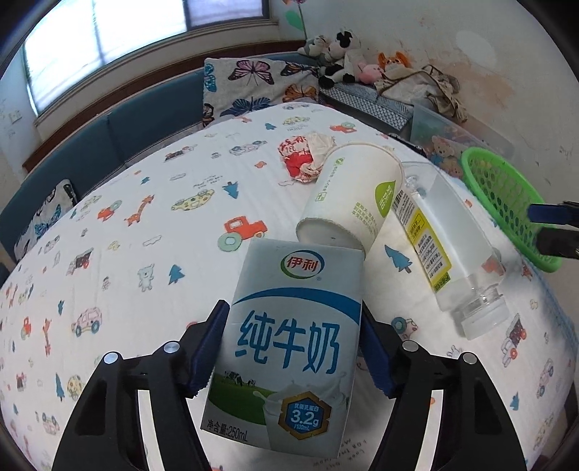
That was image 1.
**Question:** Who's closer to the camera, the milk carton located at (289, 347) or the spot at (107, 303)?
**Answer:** milk carton located at (289, 347)

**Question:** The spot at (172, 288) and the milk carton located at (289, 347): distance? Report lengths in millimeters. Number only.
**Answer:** 123

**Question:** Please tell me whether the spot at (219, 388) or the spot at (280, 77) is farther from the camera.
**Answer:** spot at (280, 77)

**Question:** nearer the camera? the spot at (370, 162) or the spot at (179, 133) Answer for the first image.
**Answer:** spot at (370, 162)

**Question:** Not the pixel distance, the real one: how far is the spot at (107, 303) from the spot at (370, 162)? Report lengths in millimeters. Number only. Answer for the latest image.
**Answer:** 259

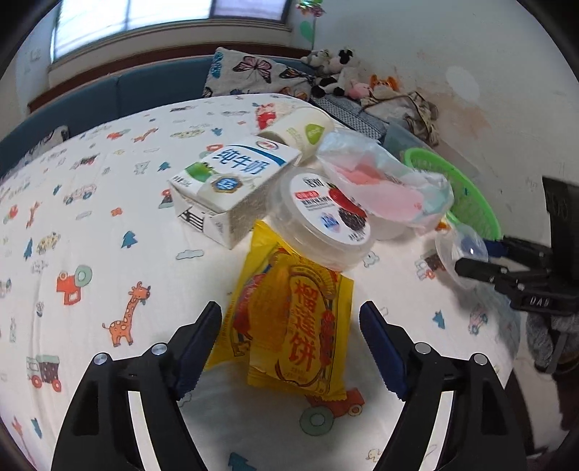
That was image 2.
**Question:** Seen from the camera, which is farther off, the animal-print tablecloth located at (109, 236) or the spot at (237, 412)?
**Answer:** animal-print tablecloth located at (109, 236)

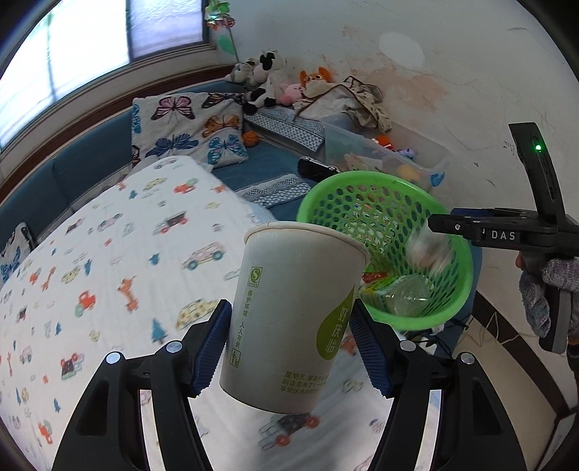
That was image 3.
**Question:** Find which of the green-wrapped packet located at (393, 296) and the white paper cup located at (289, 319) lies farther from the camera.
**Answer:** green-wrapped packet

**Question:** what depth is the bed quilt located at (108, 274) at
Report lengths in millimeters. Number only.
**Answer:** 223

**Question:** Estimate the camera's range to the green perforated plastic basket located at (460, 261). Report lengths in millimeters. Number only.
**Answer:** 261

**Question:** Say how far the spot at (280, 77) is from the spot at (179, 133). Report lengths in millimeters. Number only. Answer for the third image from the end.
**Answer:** 547

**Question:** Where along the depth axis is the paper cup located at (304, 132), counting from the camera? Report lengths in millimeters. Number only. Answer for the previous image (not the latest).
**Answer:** 211

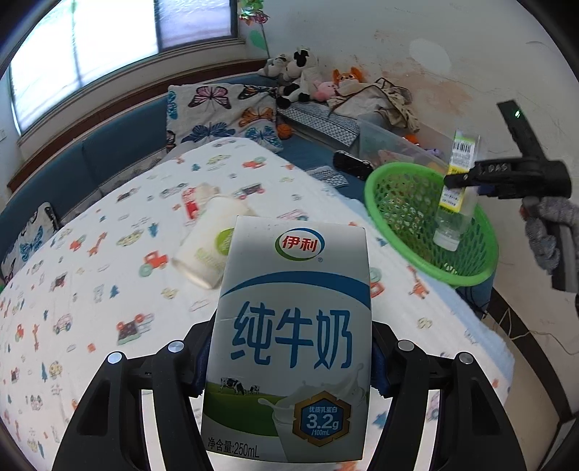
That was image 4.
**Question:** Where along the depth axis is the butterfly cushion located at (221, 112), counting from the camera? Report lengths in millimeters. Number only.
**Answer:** 900

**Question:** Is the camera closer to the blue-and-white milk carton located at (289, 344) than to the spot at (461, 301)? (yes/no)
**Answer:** yes

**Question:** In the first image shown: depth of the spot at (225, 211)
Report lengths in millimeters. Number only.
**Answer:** 210

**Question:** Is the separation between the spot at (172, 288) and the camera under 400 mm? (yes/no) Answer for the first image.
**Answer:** yes

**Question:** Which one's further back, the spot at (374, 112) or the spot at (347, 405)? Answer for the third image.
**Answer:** spot at (374, 112)

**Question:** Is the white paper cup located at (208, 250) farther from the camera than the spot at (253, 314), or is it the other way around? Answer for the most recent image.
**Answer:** white paper cup located at (208, 250)

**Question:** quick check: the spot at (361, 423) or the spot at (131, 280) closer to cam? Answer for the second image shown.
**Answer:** spot at (361, 423)

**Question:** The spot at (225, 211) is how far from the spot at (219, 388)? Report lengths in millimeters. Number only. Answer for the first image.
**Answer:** 166

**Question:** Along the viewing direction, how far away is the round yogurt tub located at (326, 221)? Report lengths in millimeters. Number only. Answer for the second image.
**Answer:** 147

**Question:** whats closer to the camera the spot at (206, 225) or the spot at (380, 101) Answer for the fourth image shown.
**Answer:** spot at (206, 225)

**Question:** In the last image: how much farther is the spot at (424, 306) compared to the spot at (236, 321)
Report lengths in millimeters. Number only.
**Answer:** 128

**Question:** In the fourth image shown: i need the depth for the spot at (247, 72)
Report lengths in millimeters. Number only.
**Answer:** 1160

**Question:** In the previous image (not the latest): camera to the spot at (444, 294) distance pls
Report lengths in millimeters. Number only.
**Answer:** 258

